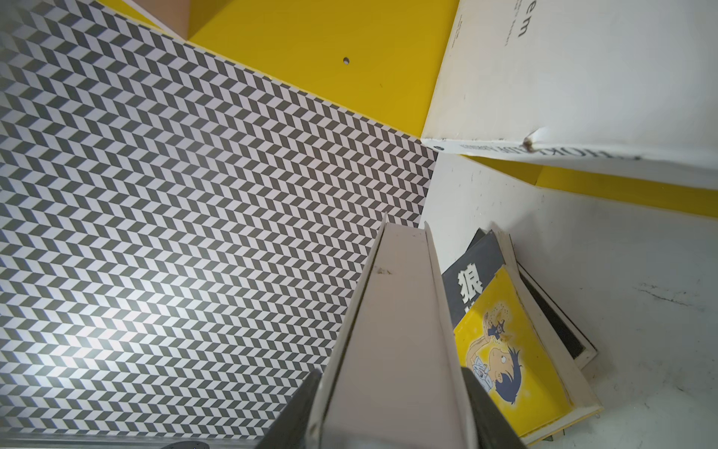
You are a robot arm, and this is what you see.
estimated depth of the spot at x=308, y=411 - 3 inches
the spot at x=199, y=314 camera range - 24 inches
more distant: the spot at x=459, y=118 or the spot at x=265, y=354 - The spot at x=265, y=354
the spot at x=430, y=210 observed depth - 22 inches
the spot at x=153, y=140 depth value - 21 inches
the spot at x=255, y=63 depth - 9 inches
